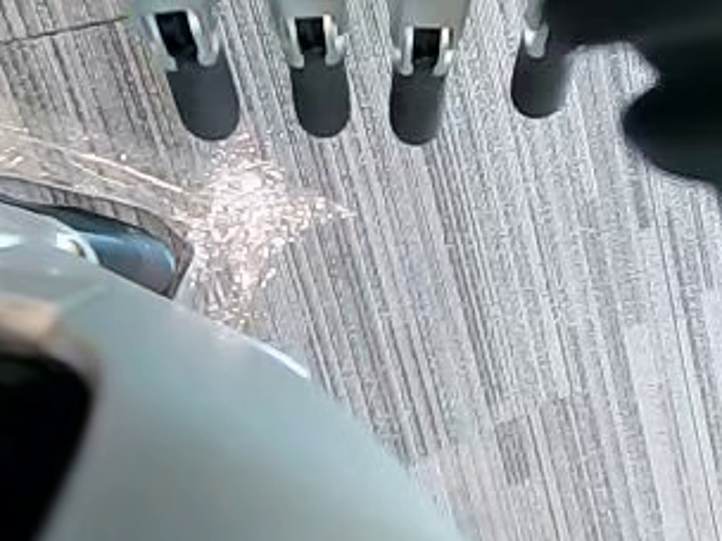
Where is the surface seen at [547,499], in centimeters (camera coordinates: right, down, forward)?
(18.8, 23.0, 73.9)

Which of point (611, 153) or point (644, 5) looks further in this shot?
point (611, 153)

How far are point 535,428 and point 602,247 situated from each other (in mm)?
188

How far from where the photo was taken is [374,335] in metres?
0.640

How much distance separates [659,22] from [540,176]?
0.622m

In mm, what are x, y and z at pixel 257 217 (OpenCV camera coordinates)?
(-85, -44, 586)

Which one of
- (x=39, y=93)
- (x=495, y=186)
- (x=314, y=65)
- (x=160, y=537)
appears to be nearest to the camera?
(x=160, y=537)

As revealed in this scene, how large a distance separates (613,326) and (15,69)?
577 millimetres

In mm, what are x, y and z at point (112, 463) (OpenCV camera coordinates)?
(-51, 39, 150)

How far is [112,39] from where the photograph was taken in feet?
1.696

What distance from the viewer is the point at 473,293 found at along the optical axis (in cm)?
66.4

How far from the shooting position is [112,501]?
5.45 inches

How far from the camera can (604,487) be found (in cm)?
76.0

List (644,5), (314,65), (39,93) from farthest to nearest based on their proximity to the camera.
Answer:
1. (39,93)
2. (314,65)
3. (644,5)

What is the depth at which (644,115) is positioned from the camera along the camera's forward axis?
0.216 ft

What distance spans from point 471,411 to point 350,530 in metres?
0.547

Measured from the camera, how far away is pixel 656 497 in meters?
0.788

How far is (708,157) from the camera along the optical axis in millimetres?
60

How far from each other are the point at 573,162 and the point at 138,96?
39.1 cm

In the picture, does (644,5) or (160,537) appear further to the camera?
(160,537)

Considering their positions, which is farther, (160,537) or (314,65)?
(314,65)

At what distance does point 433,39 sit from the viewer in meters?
0.159

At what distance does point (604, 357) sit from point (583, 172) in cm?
19.0
